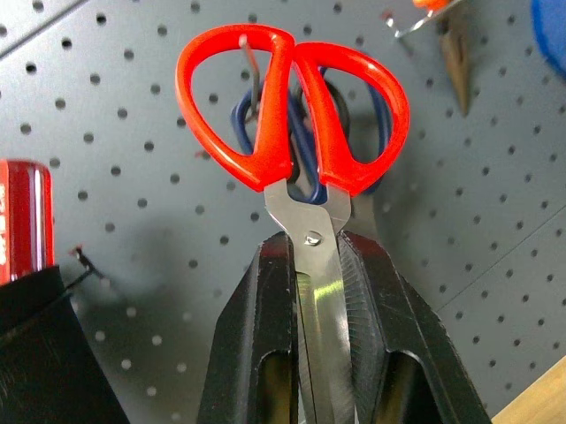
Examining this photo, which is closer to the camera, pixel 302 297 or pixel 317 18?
pixel 302 297

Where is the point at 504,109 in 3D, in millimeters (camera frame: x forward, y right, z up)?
(257, 167, 78)

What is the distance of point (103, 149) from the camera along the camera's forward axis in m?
0.226

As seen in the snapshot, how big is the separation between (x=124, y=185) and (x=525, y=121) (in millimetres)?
296

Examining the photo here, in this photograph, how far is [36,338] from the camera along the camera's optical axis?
15.6cm

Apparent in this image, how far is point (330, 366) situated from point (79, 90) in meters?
0.231

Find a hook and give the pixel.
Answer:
[252, 66]

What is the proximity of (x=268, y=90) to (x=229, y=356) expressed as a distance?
87 mm

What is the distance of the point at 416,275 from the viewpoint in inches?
10.46

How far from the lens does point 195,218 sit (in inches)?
9.30

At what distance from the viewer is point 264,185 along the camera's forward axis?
0.102 metres

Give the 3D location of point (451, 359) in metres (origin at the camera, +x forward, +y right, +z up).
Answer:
(0.061, 0.030, -0.026)

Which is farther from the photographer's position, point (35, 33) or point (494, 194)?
point (494, 194)

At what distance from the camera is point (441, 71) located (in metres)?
0.245

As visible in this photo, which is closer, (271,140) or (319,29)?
(271,140)

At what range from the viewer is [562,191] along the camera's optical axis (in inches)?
10.81

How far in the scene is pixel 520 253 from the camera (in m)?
0.278

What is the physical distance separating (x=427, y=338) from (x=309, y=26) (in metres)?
0.224
